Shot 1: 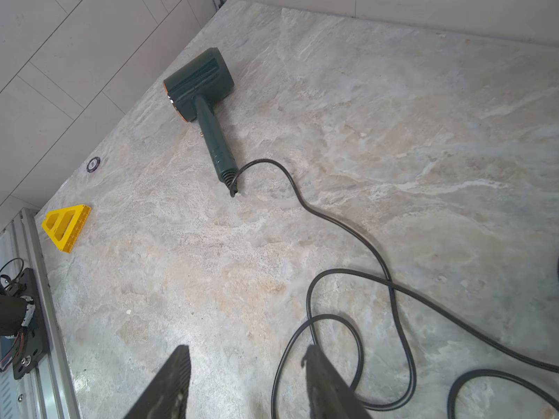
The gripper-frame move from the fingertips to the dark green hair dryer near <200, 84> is 8.4 cm to the left, 10.6 cm up and 40.9 cm forward.
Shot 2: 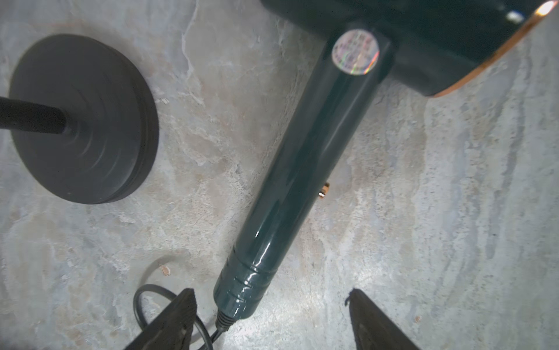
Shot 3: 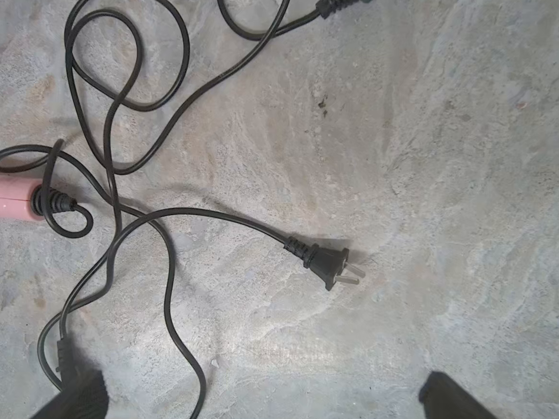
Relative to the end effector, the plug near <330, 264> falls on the right.
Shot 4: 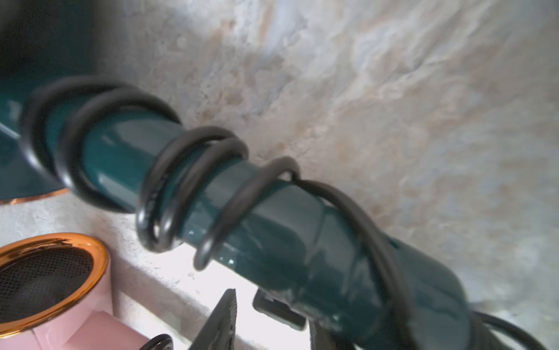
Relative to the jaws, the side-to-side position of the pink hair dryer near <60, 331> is 13.9 cm to the left.
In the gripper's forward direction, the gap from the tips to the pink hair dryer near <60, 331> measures 1.1 cm.
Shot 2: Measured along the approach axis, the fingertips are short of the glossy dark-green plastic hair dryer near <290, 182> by 3.5 cm.
